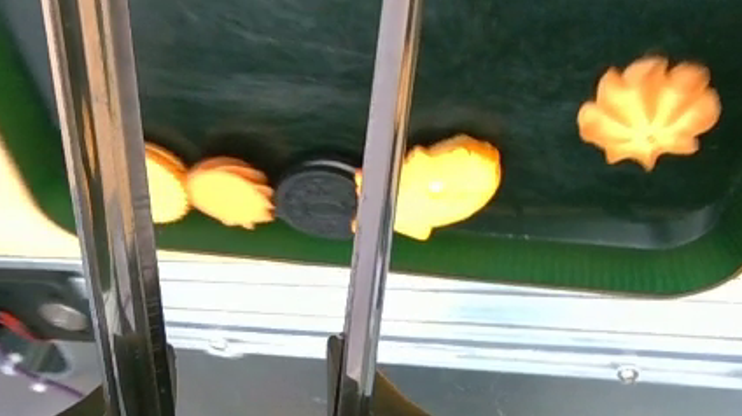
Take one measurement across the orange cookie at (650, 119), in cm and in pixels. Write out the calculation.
Real size ≈ 3.3 cm
Edges: (629, 66), (664, 152)
Size in the image = √((664 − 629)² + (152 − 66)²) = 93 px
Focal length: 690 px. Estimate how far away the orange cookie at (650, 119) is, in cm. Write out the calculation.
Depth = focal length × real size ÷ size in the image = 690 × 3.3 ÷ 93 = 24.5 cm
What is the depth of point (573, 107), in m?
0.251
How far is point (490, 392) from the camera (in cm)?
42.1
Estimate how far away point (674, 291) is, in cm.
28.7
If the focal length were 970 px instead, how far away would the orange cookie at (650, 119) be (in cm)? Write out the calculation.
Depth = focal length × real size ÷ size in the image = 970 × 3.3 ÷ 93 = 34.4 cm
